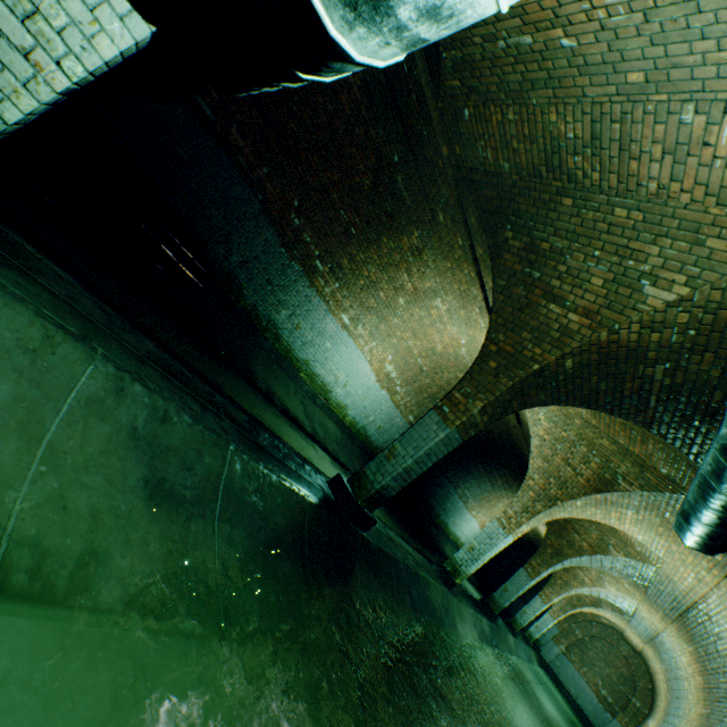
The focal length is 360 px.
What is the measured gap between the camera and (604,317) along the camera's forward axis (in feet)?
13.4

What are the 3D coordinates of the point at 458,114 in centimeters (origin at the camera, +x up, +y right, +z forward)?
(323, 123, 471)

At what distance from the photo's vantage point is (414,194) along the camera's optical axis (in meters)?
6.84

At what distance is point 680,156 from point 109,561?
15.8 ft

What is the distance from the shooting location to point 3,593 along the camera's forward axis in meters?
1.36

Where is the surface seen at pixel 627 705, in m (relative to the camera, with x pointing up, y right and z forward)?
(-17.74, 13.68, 18.83)

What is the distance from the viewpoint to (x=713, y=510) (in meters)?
3.99

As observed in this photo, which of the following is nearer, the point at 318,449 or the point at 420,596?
the point at 420,596

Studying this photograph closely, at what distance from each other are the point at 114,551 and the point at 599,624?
28057mm

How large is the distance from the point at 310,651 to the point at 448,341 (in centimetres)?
824

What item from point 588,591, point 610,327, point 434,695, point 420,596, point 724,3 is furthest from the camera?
point 588,591

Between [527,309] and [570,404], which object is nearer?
[527,309]

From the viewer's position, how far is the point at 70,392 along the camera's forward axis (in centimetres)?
207

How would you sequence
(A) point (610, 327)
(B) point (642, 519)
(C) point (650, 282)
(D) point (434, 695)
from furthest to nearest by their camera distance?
(B) point (642, 519) > (D) point (434, 695) > (A) point (610, 327) > (C) point (650, 282)

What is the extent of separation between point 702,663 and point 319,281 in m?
14.5

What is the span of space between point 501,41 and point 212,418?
169 inches

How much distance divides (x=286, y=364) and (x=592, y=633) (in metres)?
24.8

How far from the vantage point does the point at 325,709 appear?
2660 millimetres

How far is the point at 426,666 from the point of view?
16.2 feet

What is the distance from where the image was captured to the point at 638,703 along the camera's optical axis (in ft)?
61.1

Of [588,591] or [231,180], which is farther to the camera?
[588,591]

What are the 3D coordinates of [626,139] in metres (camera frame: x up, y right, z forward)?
(1.98, 2.32, 3.21)

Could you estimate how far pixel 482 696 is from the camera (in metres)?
6.53
